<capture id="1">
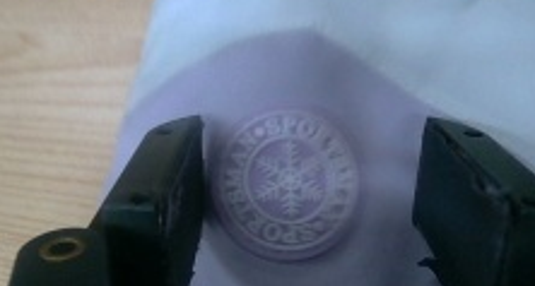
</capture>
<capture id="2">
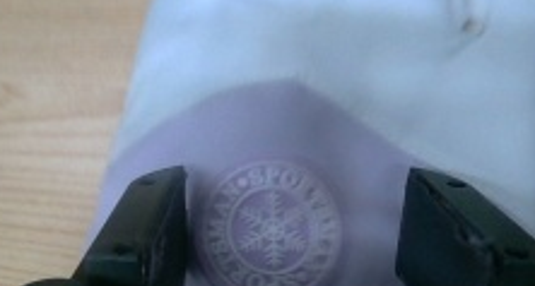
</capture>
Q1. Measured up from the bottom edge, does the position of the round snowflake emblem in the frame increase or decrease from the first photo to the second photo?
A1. decrease

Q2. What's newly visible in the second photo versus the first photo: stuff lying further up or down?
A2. up

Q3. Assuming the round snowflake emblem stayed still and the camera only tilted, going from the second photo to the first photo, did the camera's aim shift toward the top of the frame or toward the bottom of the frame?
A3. toward the bottom of the frame

